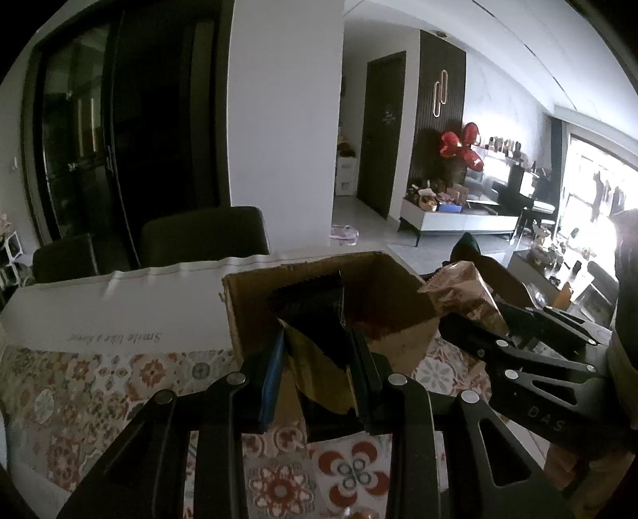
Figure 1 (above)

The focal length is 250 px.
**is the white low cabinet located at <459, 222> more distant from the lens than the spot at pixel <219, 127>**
Yes

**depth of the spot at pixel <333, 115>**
1.13 m

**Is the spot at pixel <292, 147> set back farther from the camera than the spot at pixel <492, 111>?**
No

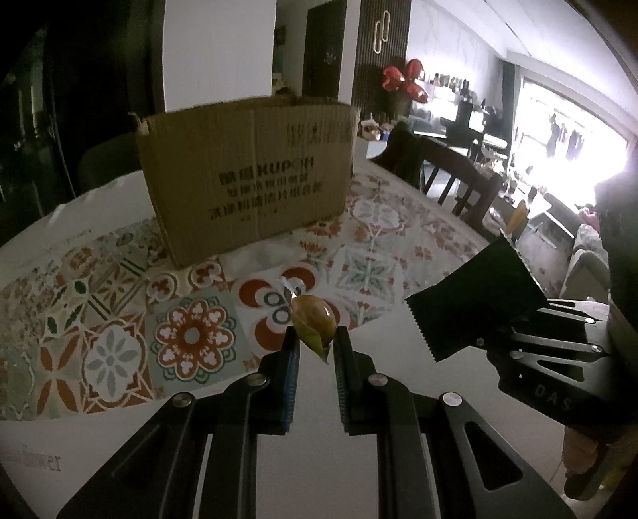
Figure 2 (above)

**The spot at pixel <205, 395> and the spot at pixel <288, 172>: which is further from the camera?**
The spot at pixel <288, 172>

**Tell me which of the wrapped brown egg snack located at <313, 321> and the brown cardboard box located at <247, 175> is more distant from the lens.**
The brown cardboard box

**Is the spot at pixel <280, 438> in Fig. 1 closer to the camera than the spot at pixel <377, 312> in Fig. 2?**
No

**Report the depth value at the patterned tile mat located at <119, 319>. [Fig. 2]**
0.18 m

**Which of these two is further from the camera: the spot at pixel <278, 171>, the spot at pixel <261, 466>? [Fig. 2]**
The spot at pixel <278, 171>

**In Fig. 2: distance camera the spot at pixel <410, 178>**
0.63 m

